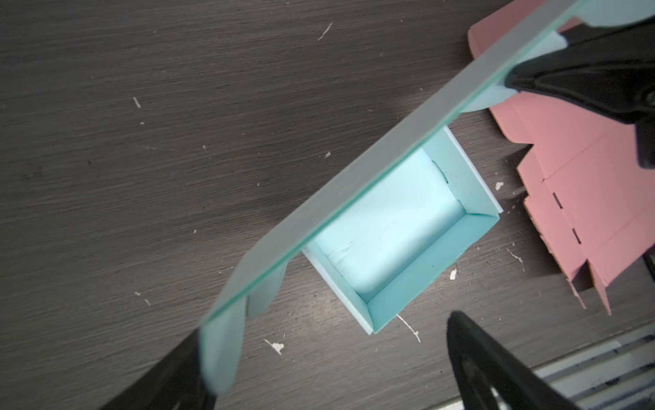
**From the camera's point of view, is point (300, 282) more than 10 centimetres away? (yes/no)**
yes

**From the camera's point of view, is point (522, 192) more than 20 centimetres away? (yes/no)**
yes

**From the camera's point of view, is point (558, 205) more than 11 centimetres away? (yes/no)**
yes

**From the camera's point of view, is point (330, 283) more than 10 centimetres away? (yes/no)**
yes

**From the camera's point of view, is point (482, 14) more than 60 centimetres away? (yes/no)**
no

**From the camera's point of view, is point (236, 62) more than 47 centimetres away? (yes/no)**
no

